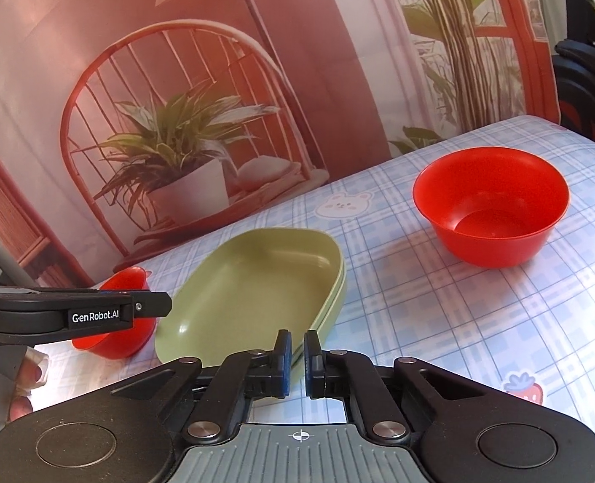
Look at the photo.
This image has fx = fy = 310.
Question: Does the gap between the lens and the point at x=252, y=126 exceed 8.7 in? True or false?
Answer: True.

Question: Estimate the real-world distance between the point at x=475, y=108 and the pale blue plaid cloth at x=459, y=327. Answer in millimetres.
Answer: 435

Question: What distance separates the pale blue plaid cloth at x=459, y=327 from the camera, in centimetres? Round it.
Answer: 17

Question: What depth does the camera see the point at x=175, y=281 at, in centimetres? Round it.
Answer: 36

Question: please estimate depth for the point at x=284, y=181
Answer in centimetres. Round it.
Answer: 51

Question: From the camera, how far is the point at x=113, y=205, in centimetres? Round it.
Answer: 49

